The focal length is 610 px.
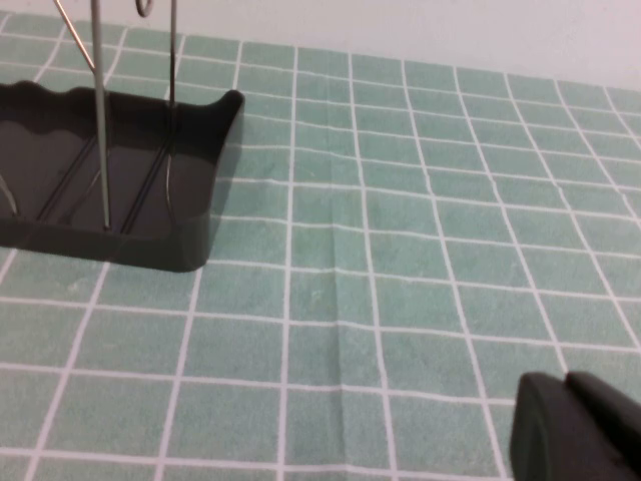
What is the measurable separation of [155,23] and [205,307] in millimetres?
325

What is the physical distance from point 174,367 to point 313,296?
0.08 metres

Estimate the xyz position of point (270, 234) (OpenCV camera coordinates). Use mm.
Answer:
(-28, -11, 354)

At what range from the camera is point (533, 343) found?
1.059 ft

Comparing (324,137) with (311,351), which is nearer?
(311,351)

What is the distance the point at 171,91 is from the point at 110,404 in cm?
23.5

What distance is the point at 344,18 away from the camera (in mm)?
526

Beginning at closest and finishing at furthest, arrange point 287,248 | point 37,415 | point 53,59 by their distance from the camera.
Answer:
1. point 37,415
2. point 287,248
3. point 53,59

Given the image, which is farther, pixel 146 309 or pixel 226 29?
pixel 226 29

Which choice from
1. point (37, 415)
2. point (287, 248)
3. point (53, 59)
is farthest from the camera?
point (53, 59)

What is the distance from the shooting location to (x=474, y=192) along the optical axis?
0.42 metres

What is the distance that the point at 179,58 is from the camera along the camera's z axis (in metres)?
0.50

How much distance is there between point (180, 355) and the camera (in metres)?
0.28

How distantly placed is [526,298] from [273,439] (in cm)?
17.2

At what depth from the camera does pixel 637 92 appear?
1.893 feet

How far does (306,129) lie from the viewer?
1.467ft

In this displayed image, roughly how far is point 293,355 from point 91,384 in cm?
9.1

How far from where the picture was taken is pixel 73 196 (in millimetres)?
357

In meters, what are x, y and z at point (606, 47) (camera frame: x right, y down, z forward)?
(0.258, -0.185, 0.549)

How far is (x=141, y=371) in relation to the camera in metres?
0.27

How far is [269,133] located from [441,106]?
0.505 feet

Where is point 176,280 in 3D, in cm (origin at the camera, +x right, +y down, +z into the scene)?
(-7.4, 1.4, 31.6)

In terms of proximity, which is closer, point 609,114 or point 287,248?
point 287,248
